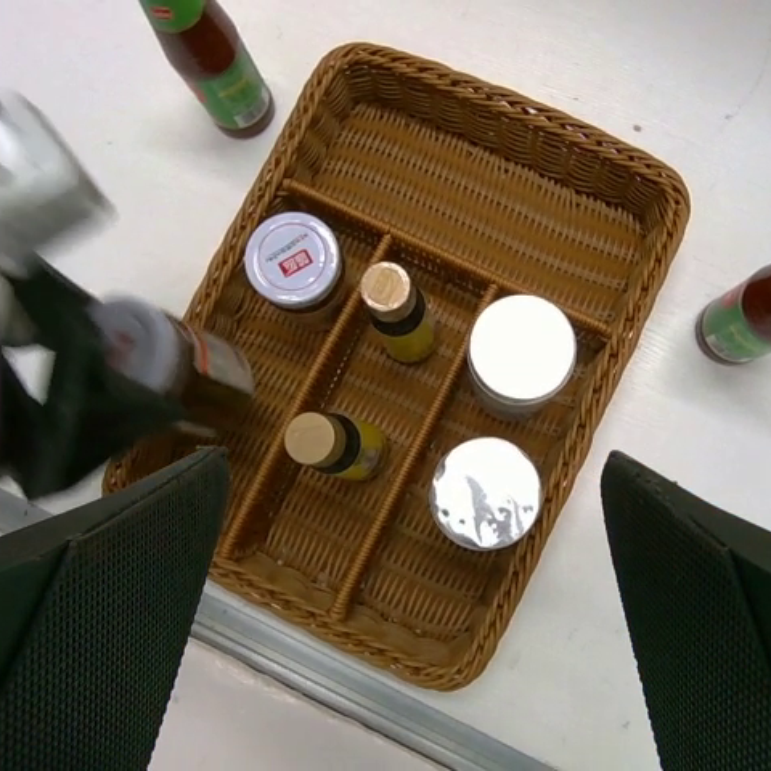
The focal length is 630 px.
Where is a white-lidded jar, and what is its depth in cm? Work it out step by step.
Pixel: (487, 485)
Endpoints: (429, 493), (542, 493)
Size in the image = 542 - 429 = 113 px
Real size ≈ 5.8 cm
Depth = focal length · real size / size in the image = 630 · 5.8 / 113 = 32.3 cm
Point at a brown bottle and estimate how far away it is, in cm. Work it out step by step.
Pixel: (198, 36)
Endpoints: (182, 76), (243, 43)
Size in the image = √((243 - 182)² + (76 - 43)²) = 69 px
Real size ≈ 4.9 cm
Depth = focal length · real size / size in the image = 630 · 4.9 / 69 = 44.7 cm
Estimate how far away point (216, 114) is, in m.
0.487
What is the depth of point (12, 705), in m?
0.076
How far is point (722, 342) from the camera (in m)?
0.447
